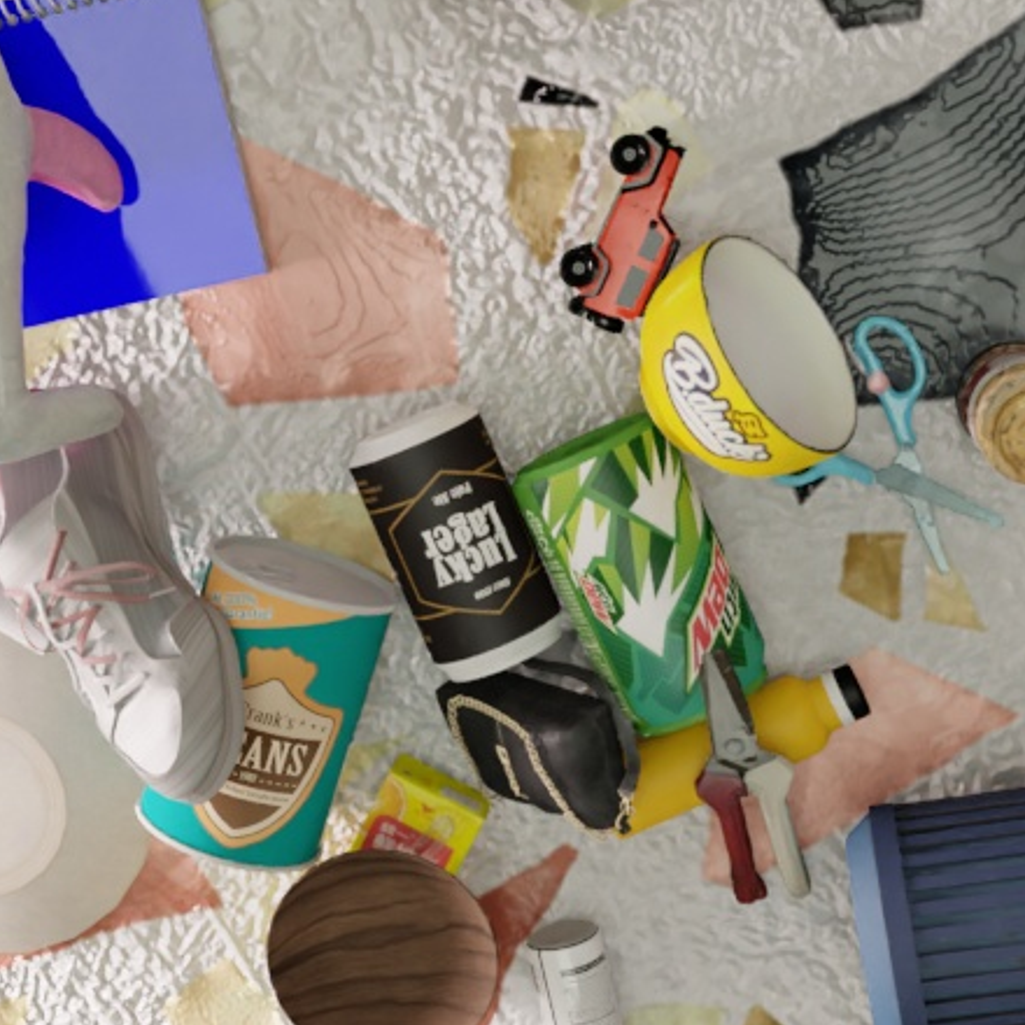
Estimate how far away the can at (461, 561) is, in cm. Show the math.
Edge pixels: (404, 421), (513, 669)
Actual size ≈ 13.6 cm
Apparent size = √((513 − 404)² + (669 − 421)²) = 271 px
Focal length ≈ 2140 px
Distance = focal length × actual size ÷ apparent size = 2140 × 13.6 ÷ 271 = 107.4 cm
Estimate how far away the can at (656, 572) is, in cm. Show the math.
Edge pixels: (575, 437), (701, 721)
Actual size ≈ 15.4 cm
Apparent size = √((701 − 575)² + (721 − 437)²) = 311 px
Distance = focal length × actual size ÷ apparent size = 2140 × 15.4 ÷ 311 = 106.0 cm
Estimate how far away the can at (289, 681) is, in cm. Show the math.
Edge pixels: (315, 550), (226, 862)
Actual size ≈ 16.5 cm
Apparent size = √((315 − 226)² + (862 − 550)²) = 324 px
Distance = focal length × actual size ÷ apparent size = 2140 × 16.5 ÷ 324 = 109.0 cm
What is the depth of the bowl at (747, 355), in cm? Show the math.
Edge pixels: (744, 237), (744, 478)
Actual size ≈ 11.6 cm
Apparent size = 478 − 237 = 241 px
Distance = focal length × actual size ÷ apparent size = 2140 × 11.6 ÷ 241 = 103.0 cm
